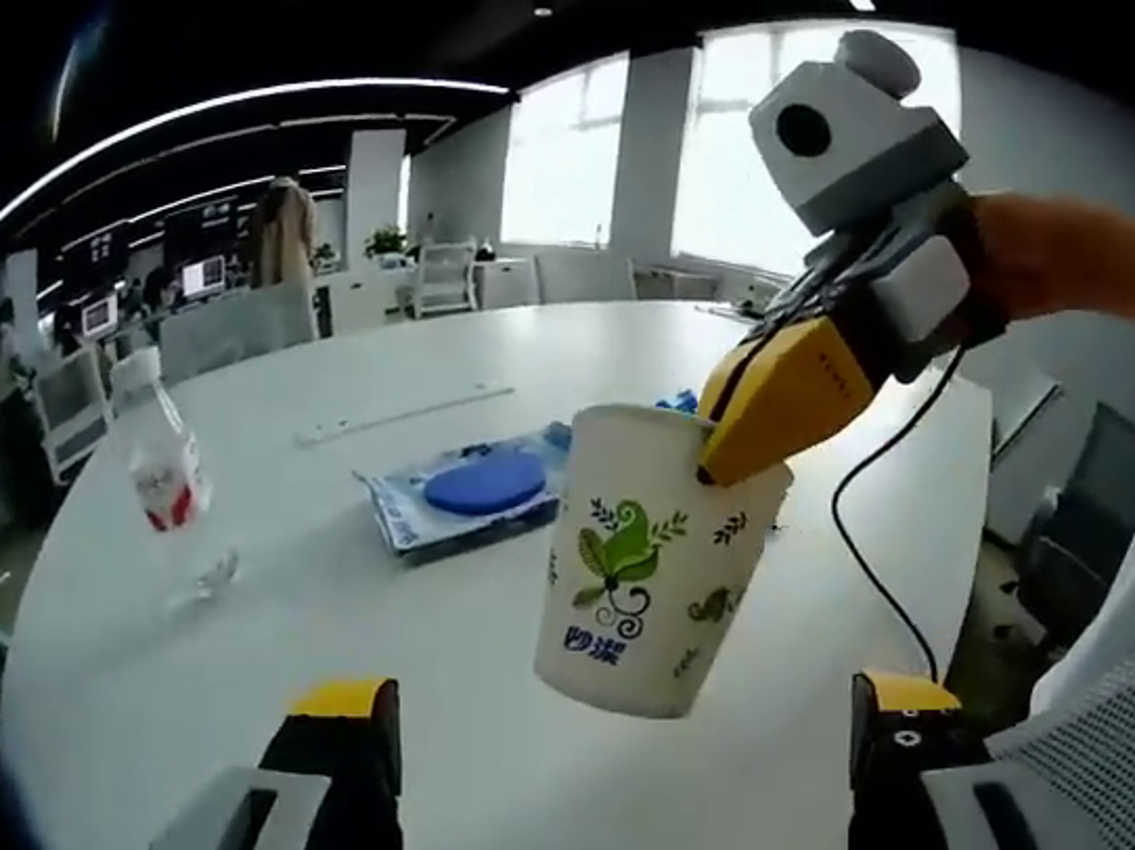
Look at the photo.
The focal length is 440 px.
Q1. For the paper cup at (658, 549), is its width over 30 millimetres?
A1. yep

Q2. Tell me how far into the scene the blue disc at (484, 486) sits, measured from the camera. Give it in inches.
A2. roughly 13.4 inches

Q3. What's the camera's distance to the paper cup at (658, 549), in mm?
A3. roughly 111 millimetres

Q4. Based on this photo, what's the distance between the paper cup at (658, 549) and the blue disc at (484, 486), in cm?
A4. roughly 26.0 centimetres

